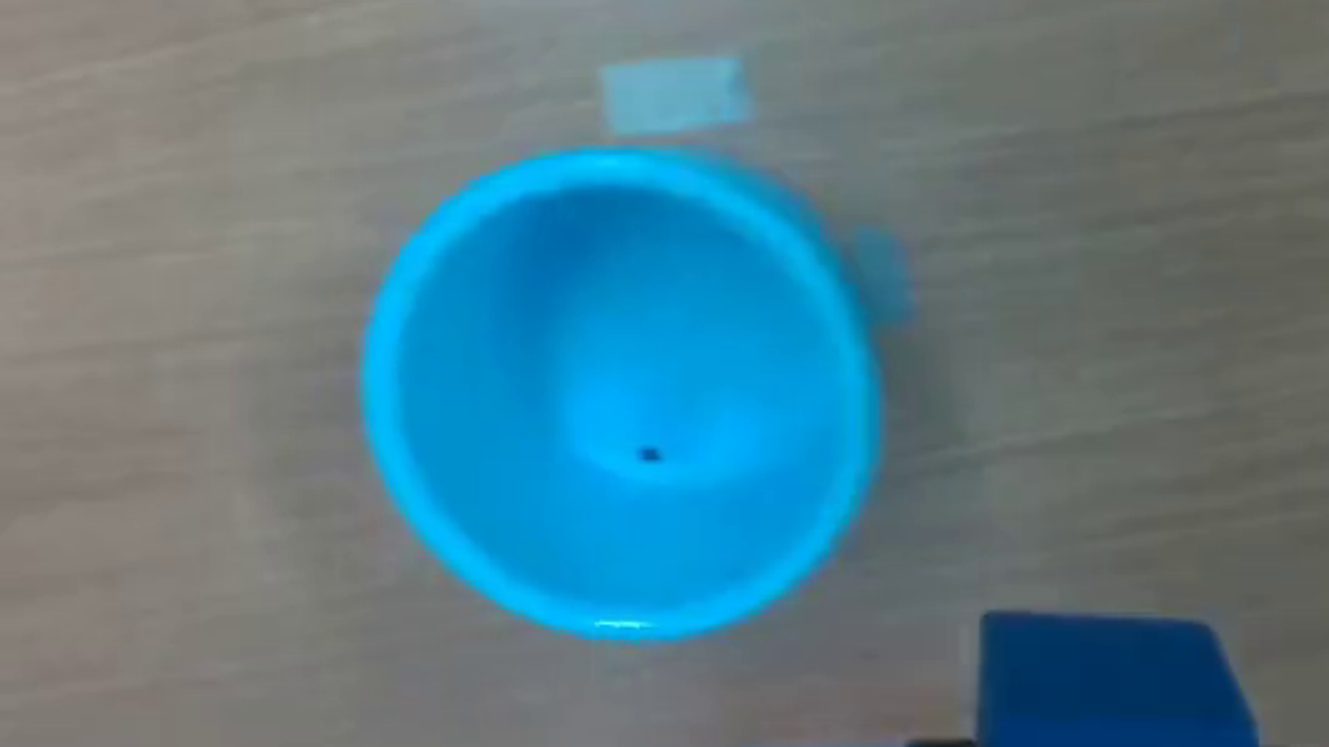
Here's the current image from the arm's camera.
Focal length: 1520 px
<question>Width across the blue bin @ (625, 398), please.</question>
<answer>Around 10.0 centimetres across.</answer>
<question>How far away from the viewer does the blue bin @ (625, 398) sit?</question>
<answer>Around 36.3 centimetres.</answer>
